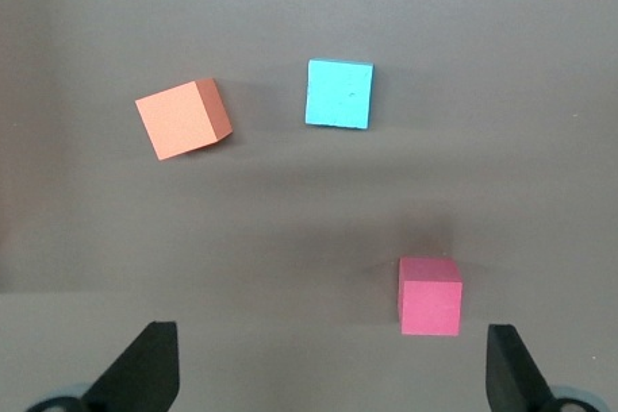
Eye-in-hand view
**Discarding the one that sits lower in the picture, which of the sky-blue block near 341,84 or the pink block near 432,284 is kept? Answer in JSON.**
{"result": "the sky-blue block"}

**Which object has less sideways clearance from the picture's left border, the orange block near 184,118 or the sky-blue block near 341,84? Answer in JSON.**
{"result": "the orange block"}

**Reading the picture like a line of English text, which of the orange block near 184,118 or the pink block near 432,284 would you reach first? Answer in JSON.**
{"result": "the orange block"}

